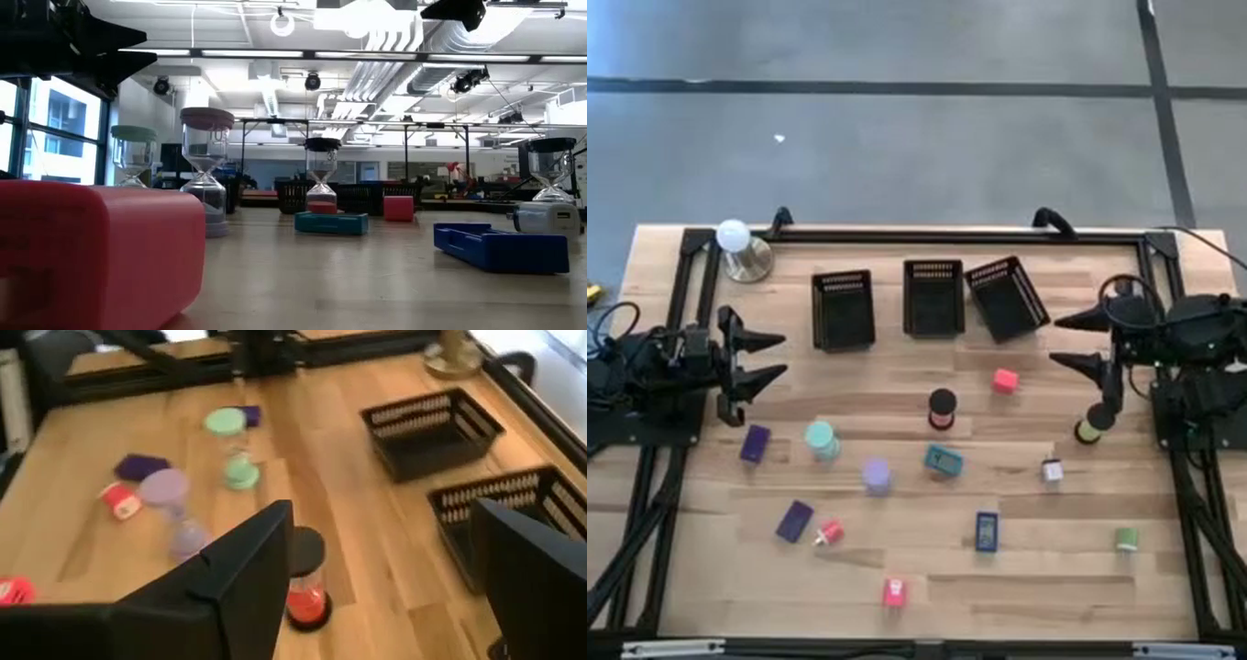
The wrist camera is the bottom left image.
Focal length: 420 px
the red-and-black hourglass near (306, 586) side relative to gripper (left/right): Left
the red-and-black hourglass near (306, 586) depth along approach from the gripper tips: 18.6 centimetres
